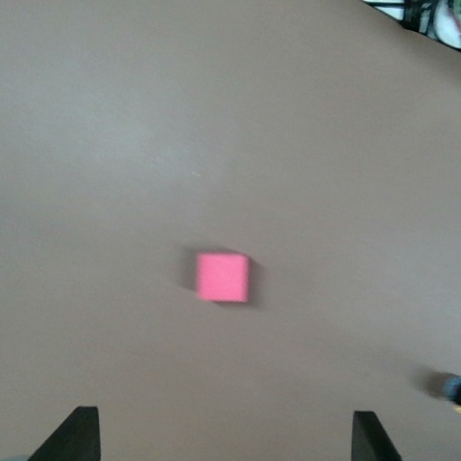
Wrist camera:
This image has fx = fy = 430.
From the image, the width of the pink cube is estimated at 7 cm.
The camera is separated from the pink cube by 57 cm.
